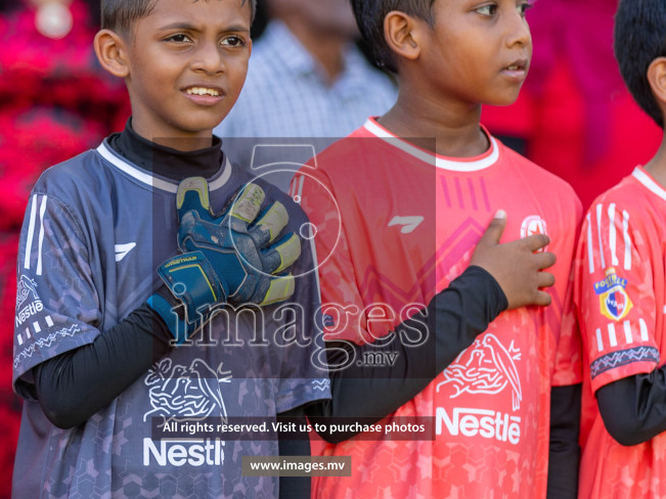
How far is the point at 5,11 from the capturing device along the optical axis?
326 inches

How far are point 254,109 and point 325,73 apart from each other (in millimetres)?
492

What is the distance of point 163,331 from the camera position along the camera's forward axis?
5004 millimetres

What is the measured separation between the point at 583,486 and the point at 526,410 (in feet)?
0.72

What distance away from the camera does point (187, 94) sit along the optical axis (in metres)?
5.31

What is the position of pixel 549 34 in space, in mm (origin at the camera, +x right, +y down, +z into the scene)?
(578, -574, 9104)

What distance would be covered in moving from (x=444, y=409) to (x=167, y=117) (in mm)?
656

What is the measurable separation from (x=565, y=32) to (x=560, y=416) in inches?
135

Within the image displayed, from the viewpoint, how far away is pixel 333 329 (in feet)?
18.2

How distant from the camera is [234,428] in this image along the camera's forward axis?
5213mm

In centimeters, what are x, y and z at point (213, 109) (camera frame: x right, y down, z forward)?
(-19, -22, 534)

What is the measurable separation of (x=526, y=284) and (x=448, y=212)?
242 millimetres

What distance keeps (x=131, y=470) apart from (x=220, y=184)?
1.73 ft

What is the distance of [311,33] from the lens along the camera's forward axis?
9.18 m

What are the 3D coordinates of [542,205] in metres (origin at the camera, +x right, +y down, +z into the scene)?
(0.36, -0.08, 5.80)

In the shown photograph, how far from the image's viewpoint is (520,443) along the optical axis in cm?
559

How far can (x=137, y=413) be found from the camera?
5.15 metres

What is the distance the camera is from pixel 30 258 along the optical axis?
5.20 m
